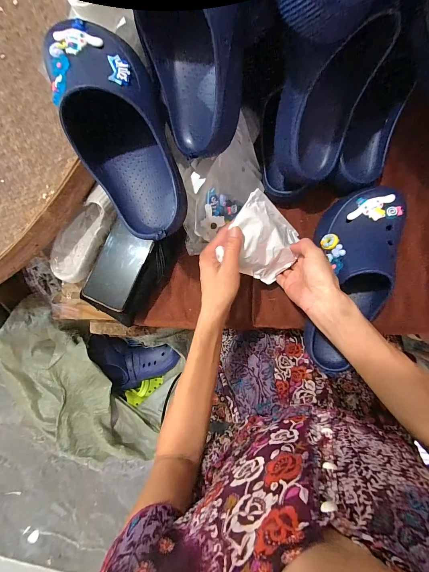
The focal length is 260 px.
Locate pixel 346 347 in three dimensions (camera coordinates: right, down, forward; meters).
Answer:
(0.167, 0.078, 0.330)

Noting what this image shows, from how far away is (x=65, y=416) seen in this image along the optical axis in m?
0.941

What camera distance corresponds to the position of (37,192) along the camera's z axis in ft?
1.667

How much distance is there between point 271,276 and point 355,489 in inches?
10.70

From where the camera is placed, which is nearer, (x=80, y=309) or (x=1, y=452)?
(x=80, y=309)

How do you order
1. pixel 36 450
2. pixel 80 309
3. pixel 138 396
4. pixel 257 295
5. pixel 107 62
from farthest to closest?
pixel 36 450, pixel 138 396, pixel 80 309, pixel 257 295, pixel 107 62

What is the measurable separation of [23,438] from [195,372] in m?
1.589

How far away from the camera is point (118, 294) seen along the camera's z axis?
0.436 metres

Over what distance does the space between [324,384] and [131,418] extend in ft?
2.716

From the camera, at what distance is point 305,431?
299 millimetres

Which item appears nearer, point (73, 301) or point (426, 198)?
point (426, 198)

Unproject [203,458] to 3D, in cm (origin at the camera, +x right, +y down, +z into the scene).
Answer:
(-1.6, 25.8, 38.8)

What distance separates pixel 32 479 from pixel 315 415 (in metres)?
1.771

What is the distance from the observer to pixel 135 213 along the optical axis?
1.112ft

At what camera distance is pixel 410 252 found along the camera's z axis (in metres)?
0.417

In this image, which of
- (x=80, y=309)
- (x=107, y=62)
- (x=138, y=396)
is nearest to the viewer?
(x=107, y=62)

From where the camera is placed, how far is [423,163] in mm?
413

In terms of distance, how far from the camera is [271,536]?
187mm

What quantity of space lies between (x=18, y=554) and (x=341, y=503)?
2071 mm

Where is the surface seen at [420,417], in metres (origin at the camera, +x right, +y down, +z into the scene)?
(0.236, 0.150, 0.298)

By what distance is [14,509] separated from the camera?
56.60 inches

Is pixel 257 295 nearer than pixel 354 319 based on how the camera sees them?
No

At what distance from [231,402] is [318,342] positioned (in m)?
0.192
